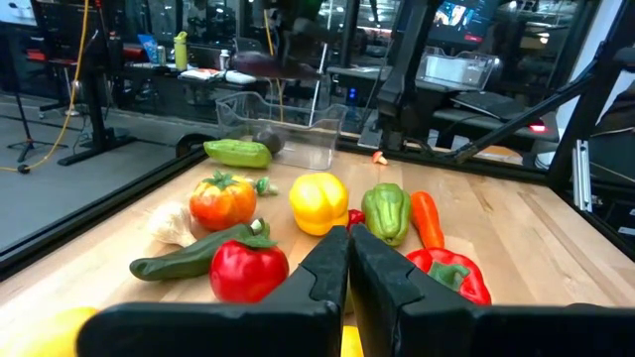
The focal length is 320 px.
- Which side is the red pepper at pixel (450, 268) on compared to the tomato at pixel (223, 194) in the image, right or left?
a: right
b: left
- a: right
- Would the yellow pepper at pixel (318, 194) be narrow enough for fingers opened to 100 millimetres?
a: Yes
b: No
- a: Yes
- In the picture, would the red pepper at pixel (450, 268) be moved right or left to get to the yellow pepper at pixel (318, 194)?
a: left
b: right
- a: left
